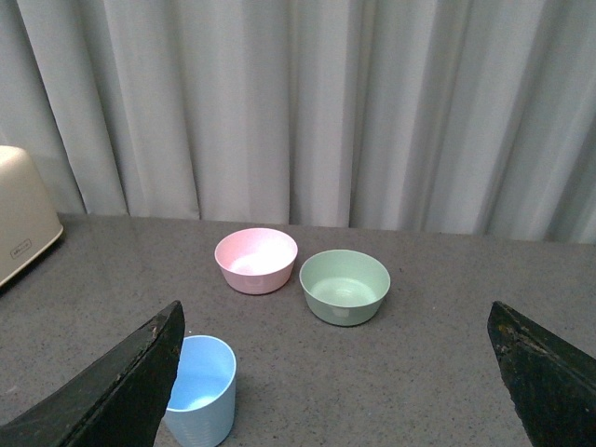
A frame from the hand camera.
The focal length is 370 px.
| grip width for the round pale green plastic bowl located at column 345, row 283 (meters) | 0.113 |
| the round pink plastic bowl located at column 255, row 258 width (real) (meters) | 0.113 |
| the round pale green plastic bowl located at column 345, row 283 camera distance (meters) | 0.537 |
